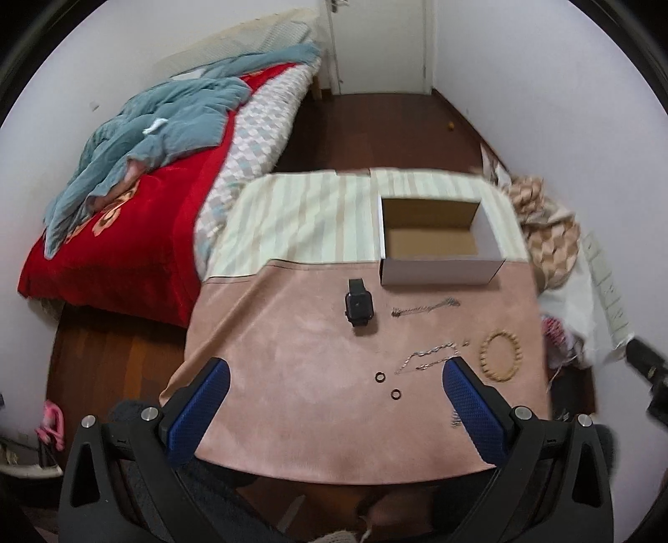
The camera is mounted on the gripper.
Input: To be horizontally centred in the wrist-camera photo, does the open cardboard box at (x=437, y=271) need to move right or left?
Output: left
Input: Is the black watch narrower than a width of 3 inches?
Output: yes
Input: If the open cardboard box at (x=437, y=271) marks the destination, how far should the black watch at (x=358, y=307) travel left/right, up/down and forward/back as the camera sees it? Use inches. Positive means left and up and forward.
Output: [-4.4, 1.8, 0.7]
